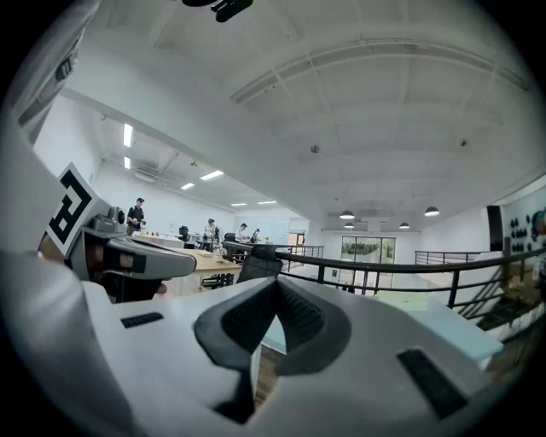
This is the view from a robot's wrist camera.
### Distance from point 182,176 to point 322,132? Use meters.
6.040m

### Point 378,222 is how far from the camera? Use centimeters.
550.7cm

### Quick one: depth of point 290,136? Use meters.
2.862m

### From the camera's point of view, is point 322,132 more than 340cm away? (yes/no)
No

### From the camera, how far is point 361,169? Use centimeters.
355.0cm

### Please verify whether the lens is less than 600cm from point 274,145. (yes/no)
Yes

